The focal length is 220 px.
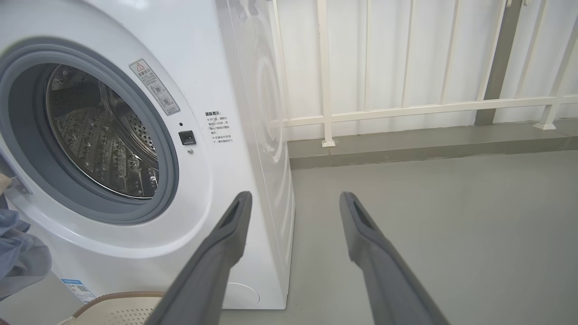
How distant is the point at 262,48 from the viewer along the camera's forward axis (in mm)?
439

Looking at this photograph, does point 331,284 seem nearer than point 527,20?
Yes

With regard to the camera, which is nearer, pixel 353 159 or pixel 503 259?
pixel 503 259

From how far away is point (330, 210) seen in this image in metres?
0.810

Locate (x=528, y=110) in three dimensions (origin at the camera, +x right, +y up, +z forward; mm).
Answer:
(1182, 249, 1040)

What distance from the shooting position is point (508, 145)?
3.119 ft

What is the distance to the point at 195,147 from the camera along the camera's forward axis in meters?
0.337

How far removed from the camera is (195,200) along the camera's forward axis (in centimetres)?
38.5

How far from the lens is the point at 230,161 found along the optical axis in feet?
1.065

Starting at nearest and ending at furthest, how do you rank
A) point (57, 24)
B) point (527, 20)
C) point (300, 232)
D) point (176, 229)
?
point (57, 24) → point (176, 229) → point (300, 232) → point (527, 20)

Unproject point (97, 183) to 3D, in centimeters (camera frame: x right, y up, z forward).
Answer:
(-42.1, -5.0, 48.2)

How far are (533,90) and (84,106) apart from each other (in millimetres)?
1655

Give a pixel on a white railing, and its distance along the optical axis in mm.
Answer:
[406,109], 1041 mm

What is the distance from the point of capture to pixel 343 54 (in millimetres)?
999

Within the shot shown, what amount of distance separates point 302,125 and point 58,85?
87.2 cm

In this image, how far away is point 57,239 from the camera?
44.4 centimetres

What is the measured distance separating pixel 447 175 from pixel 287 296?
0.786 meters

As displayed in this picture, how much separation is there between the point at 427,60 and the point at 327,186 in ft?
2.346
